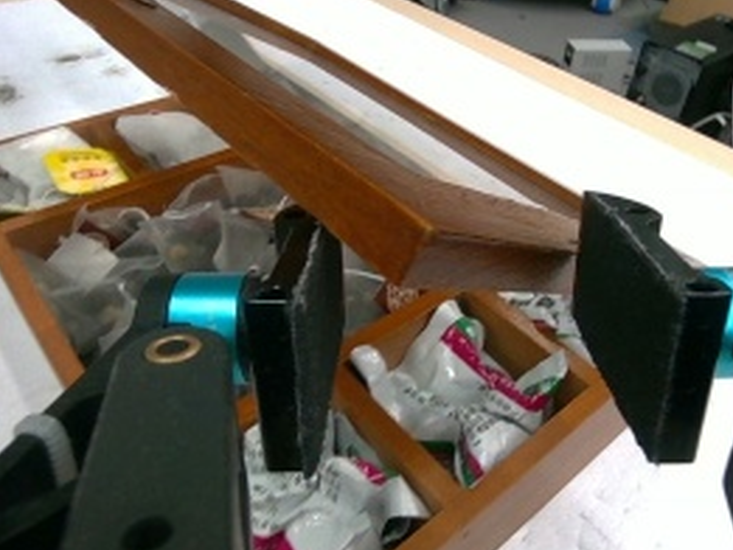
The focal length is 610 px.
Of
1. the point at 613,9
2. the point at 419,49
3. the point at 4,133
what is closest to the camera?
the point at 4,133

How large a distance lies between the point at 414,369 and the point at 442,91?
311 mm

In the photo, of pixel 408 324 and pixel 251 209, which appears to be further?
pixel 251 209

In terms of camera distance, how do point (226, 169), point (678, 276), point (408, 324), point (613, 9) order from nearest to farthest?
point (678, 276) → point (408, 324) → point (226, 169) → point (613, 9)

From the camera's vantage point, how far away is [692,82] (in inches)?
55.30

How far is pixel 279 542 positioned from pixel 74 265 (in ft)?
0.471

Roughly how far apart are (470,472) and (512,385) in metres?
0.033

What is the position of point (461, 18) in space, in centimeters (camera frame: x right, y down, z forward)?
(40.4, -107.9, 253.6)

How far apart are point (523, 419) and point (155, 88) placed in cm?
36.7

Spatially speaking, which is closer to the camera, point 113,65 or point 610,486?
point 610,486

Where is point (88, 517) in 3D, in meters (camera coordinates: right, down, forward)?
(-0.023, 0.020, 0.053)

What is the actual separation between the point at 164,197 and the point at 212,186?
0.020 metres

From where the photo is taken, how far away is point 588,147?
400 millimetres

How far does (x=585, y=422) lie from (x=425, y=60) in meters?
0.385

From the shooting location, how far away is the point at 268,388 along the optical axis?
0.278 ft

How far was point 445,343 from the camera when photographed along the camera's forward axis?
0.202 meters

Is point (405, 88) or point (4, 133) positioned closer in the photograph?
point (4, 133)

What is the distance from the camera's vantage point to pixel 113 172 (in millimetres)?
270

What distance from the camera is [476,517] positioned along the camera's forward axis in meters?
0.156

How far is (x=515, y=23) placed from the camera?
98.61 inches

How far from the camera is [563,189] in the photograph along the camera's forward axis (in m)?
0.248

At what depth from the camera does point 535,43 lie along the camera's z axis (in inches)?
92.84

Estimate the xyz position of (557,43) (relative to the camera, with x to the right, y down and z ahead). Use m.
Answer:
(0.761, -0.921, 2.371)
